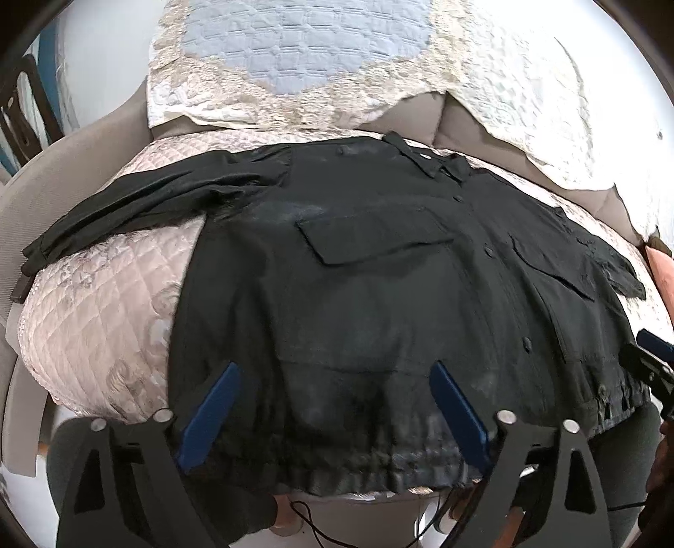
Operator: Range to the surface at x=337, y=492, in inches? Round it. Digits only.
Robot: 5
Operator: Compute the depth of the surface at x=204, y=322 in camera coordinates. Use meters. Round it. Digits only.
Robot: 0.16
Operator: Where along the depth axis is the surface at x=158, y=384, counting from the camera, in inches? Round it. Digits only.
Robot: 6
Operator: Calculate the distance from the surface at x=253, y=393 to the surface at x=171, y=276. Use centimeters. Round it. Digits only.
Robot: 13
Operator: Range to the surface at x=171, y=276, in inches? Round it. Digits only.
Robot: 8
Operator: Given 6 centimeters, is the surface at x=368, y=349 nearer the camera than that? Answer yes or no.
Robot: no
